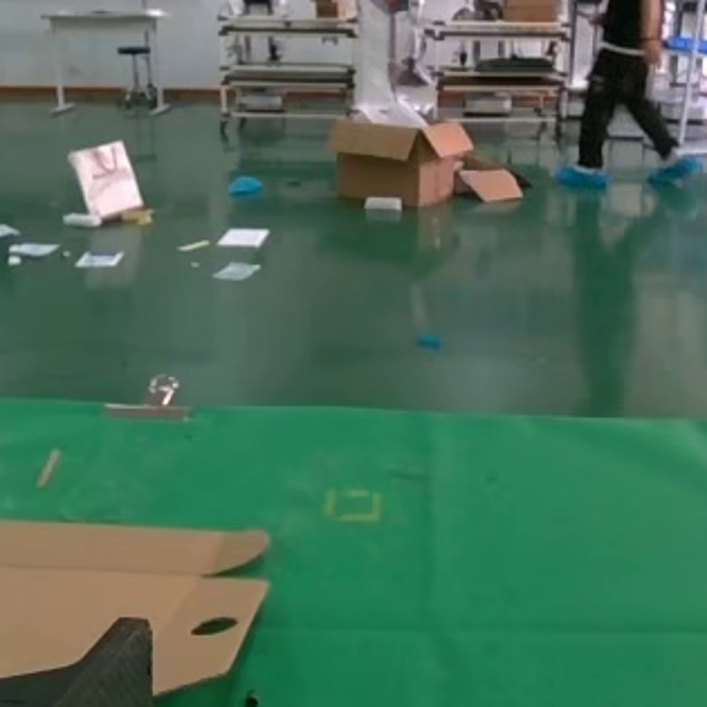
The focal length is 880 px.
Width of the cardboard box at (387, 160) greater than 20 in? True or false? False.
